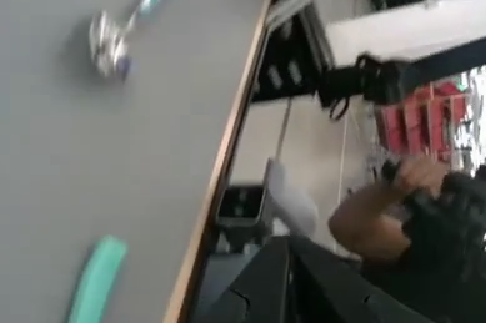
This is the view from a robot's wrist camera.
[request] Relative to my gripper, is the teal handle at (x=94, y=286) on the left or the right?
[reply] To grasp the teal handle at (x=94, y=286), the jaws have to slide left.
